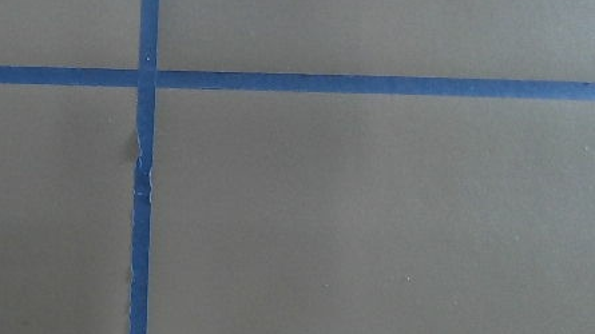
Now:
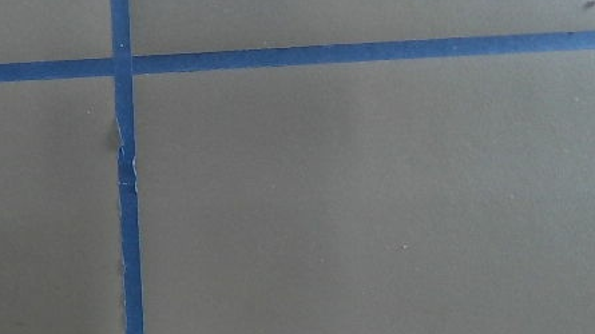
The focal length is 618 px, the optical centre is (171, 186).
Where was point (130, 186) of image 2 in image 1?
[145, 196]
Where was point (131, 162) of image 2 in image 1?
[148, 173]
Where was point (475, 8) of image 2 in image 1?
[495, 51]
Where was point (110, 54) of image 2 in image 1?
[136, 65]
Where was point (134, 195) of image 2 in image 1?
[148, 206]
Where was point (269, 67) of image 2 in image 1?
[290, 92]
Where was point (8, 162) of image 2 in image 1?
[27, 163]
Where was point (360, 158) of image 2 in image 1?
[371, 188]
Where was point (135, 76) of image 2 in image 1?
[158, 90]
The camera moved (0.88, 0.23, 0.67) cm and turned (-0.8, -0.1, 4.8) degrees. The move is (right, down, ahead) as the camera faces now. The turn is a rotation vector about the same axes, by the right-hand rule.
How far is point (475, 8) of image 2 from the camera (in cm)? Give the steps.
In image 1: (495, 51)
Lens distortion: small
Corrected for the turn = (495, 51) rotated by (0.8, 0.1, -4.8) degrees = (485, 15)
Shift in x = 485 - 475 = 10 px
Pixels from centre = 485 - 171 = 314 px
Depth = (focal length * move right - pixels from centre * move ahead) / shift = (618 * 0.88 - 314 * 0.67) / 10 = (543.84 - 210.38) / 10 = 333.46 / 10 = 33.3 cm
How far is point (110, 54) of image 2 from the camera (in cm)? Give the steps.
In image 1: (136, 65)
Lens distortion: small
Corrected for the turn = (136, 65) rotated by (0.8, 0.1, -4.8) degrees = (127, 59)
Shift in x = 127 - 110 = 17 px
Pixels from centre = 127 - 171 = -44 px
Depth = (focal length * move right - pixels from centre * move ahead) / shift = (618 * 0.88 - (-44) * 0.67) / 17 = (543.84 - (-29.48)) / 17 = 573.32 / 17 = 33.7 cm
